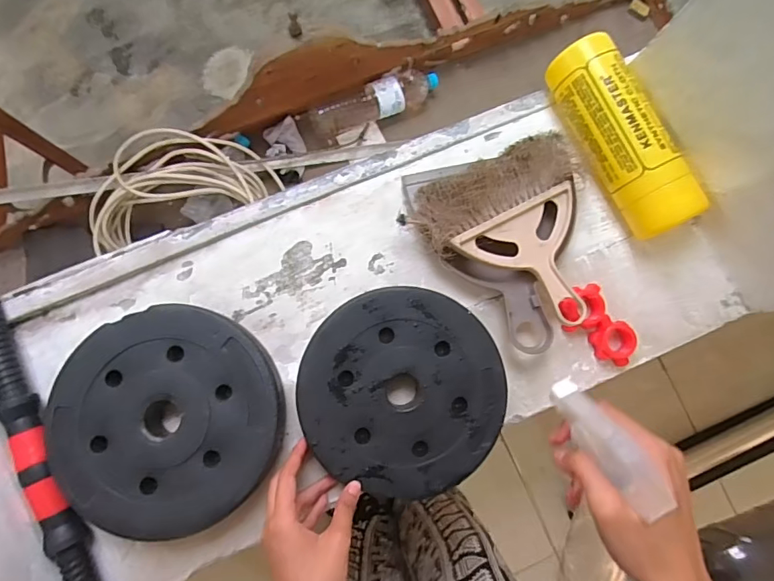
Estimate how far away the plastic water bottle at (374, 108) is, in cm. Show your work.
Edge pixels: (302, 136), (437, 75)
Actual size ~ 34.9 cm
Apparent size = sqrt((437 - 302)**2 + (136 - 75)**2) = 148 px
Focal length ~ 490 px
Depth = focal length * actual size / apparent size = 490 * 34.9 / 148 = 115.5 cm
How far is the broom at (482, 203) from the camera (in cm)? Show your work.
Edge pixels: (420, 232), (563, 137)
Actual size ~ 15.9 cm
Apparent size = sqrt((563 - 420)**2 + (232 - 137)**2) = 172 px
Depth = focal length * actual size / apparent size = 490 * 15.9 / 172 = 45.3 cm
